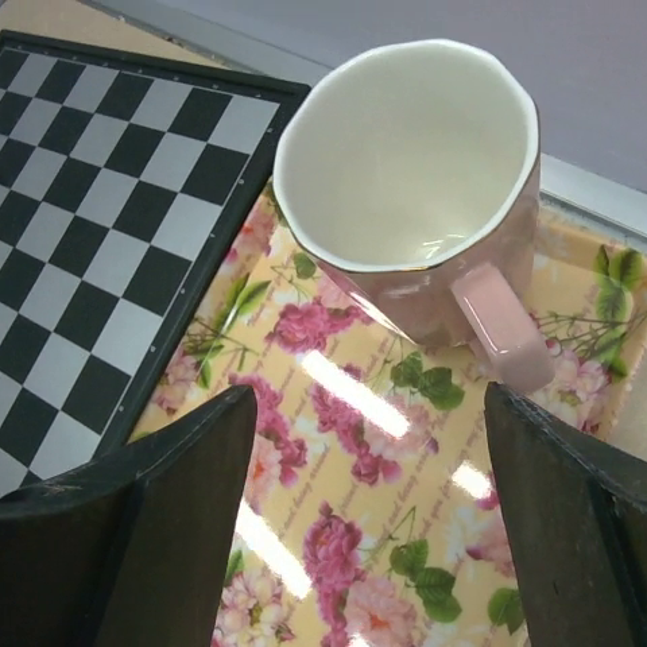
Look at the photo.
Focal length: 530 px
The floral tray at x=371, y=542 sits 11.6 centimeters from the gripper's fingertips.
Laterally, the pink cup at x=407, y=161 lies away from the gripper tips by 1.4 centimeters to the right.
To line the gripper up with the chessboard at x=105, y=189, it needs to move 16.9 centimeters to the left.
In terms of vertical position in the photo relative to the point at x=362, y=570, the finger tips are further up.
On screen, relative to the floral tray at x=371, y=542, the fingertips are higher.
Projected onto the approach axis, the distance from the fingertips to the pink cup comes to 9.0 centimeters.
